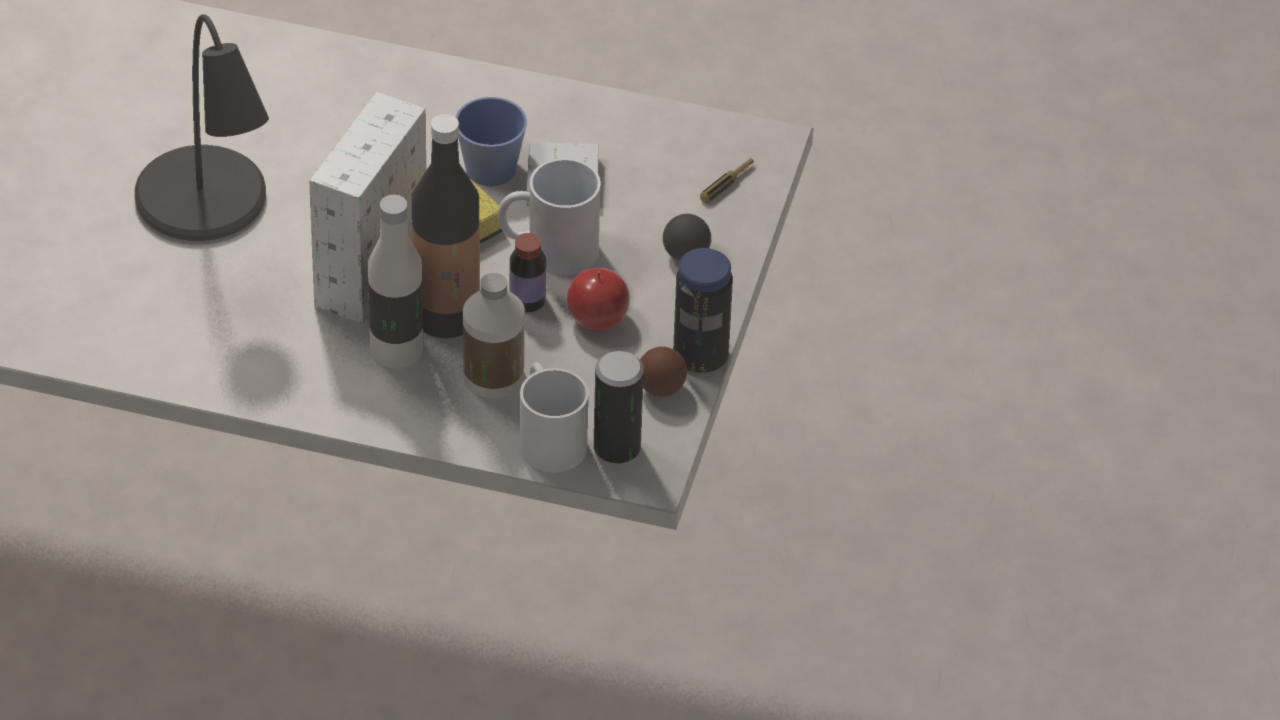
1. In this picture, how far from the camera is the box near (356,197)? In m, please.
5.11 m
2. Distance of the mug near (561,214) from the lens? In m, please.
5.24 m
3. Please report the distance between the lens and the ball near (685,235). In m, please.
5.29 m
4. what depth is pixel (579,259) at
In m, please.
5.30 m
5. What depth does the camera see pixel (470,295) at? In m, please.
5.21 m
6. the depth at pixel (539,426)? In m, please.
5.06 m
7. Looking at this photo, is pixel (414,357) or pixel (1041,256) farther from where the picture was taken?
pixel (1041,256)
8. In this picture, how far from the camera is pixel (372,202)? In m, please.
5.15 m
